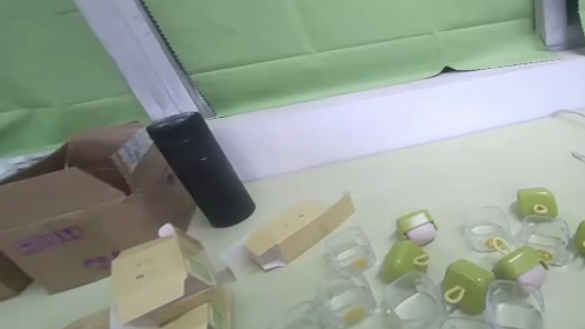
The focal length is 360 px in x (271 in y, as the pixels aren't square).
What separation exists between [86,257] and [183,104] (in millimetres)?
298

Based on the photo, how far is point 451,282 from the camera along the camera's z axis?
377 mm

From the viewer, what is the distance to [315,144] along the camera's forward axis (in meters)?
0.69

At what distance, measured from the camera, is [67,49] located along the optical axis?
0.75 meters

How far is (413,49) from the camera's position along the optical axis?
61.6 centimetres

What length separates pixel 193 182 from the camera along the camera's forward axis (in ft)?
1.95

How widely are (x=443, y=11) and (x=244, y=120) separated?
0.45m

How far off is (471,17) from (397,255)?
53.9cm

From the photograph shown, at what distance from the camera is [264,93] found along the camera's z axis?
71.5 centimetres

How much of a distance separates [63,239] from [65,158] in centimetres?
18.8

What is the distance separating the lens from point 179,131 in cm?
54.3

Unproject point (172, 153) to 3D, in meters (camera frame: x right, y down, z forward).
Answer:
(-0.150, -0.029, 0.560)

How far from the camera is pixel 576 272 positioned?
1.164ft

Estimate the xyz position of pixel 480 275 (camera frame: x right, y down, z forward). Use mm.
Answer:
(175, 137, 355)

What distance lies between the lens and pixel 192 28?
631 mm

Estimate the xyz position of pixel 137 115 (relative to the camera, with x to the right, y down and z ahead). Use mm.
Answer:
(-282, -135, 795)

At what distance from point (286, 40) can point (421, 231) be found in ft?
1.52
